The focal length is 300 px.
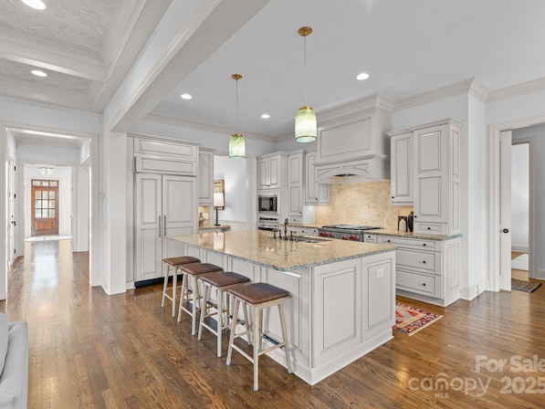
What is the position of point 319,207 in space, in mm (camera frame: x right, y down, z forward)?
(989, 66, 6171)

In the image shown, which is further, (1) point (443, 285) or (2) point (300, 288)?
(1) point (443, 285)

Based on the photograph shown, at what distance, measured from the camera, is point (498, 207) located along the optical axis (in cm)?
430

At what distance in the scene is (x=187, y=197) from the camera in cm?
512

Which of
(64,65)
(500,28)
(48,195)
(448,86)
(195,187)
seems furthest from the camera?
(48,195)

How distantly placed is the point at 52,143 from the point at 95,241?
14.4ft

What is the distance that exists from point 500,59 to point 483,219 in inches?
84.1

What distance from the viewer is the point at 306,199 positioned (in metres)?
5.89

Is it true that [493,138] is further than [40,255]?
No

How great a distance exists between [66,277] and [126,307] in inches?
89.2

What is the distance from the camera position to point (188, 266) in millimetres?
3245

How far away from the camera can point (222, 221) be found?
315 inches

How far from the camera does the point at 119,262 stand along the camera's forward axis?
440 centimetres

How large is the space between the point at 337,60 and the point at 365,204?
2.64m

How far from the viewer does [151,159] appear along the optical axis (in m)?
4.74

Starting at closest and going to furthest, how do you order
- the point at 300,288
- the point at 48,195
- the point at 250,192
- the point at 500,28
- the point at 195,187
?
the point at 300,288
the point at 500,28
the point at 195,187
the point at 250,192
the point at 48,195

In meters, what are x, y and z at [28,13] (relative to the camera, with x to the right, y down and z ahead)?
(-2.11, -1.66, 2.63)

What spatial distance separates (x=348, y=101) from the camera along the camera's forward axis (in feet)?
15.1

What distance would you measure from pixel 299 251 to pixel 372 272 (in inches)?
27.5

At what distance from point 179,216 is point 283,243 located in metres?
2.55

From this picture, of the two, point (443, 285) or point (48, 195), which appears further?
point (48, 195)

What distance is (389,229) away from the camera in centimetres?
476

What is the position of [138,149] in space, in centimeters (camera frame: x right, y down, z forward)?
(-207, -85, 465)
